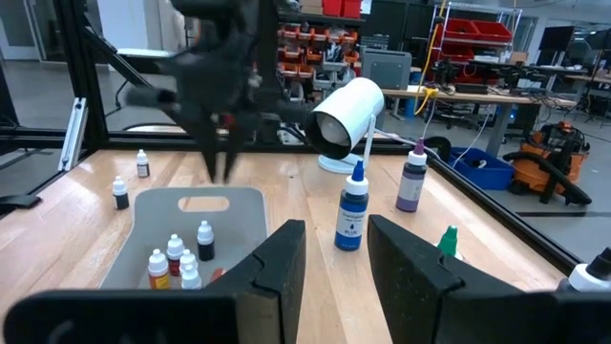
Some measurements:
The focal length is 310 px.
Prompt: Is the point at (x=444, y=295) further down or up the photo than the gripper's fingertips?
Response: Down

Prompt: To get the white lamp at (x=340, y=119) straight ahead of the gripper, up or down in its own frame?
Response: Down

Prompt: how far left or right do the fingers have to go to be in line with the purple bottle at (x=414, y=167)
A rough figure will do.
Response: 14cm to the right

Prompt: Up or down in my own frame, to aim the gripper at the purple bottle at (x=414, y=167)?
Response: Down

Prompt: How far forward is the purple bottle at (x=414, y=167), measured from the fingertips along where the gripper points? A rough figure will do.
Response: Approx. 33cm

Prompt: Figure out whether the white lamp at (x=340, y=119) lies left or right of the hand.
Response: Right

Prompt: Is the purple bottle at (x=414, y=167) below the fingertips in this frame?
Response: No

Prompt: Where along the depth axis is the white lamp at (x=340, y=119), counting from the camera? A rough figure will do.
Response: Approx. 51cm

